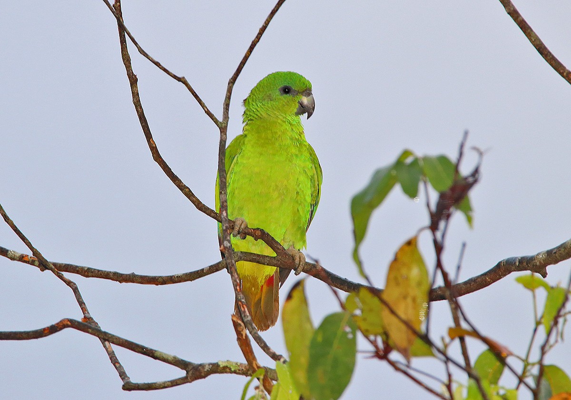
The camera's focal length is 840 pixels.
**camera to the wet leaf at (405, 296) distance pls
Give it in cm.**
72.7 cm.

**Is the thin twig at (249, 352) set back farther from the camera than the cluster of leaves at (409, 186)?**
Yes.

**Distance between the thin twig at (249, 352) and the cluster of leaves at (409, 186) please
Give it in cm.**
30.5 cm.

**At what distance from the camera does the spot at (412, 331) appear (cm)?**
71.5 cm.

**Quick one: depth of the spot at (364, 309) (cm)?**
74.6 cm.

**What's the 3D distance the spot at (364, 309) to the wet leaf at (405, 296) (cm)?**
4.1 cm.

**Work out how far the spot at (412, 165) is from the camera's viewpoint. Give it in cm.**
70.2 cm.

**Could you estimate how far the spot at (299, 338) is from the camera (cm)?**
74.2 cm.

